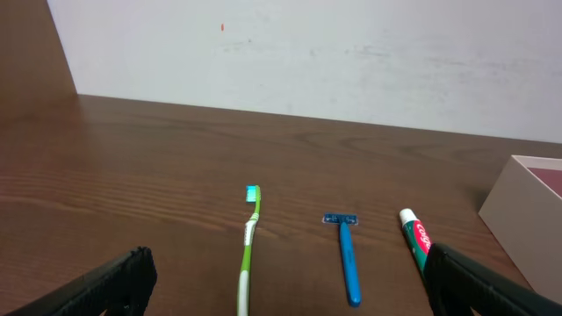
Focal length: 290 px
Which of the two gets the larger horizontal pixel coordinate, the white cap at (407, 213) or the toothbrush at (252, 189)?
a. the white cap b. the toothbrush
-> a.
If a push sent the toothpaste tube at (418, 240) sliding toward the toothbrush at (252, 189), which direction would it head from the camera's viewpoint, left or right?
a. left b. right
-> a.
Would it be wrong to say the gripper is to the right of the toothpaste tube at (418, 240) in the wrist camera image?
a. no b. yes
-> b.
